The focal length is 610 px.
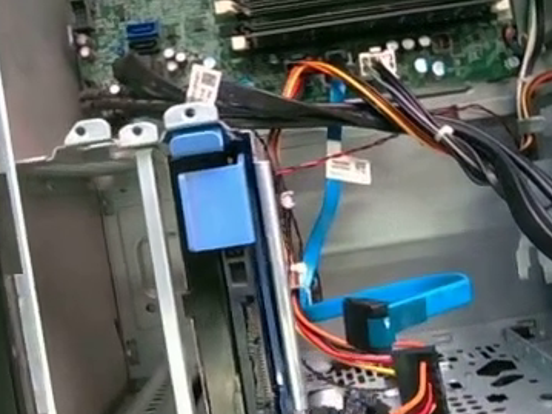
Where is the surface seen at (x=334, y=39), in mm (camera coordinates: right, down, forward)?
(32, -91, 329)

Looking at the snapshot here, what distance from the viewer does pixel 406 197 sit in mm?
357

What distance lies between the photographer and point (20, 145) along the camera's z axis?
0.26 meters

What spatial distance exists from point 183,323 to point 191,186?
4.7 centimetres

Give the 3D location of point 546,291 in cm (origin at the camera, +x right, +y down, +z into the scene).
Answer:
(16.0, 5.0, 35.3)

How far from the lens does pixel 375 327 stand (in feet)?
0.54

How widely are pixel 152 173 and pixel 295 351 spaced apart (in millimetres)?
78

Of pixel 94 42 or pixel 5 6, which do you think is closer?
pixel 5 6

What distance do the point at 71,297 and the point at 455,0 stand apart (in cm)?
25.0

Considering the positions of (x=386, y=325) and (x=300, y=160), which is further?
(x=300, y=160)

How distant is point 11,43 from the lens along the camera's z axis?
0.27m

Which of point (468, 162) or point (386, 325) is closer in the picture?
point (386, 325)

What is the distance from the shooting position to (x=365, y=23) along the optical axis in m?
0.31

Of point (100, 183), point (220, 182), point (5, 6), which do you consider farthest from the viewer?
point (100, 183)

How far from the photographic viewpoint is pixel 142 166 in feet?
0.66

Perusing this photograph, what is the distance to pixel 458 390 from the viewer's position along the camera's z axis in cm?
28.9

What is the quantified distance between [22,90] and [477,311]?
27.2 cm

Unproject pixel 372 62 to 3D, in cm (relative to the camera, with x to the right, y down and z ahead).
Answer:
(5.0, -7.4, 31.0)

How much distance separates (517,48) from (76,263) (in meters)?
0.26

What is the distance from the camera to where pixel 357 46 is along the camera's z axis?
33.0 cm

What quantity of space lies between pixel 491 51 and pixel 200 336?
233mm

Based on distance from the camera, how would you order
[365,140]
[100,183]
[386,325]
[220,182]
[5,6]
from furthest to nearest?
[100,183], [365,140], [5,6], [220,182], [386,325]

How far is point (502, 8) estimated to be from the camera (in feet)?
1.03
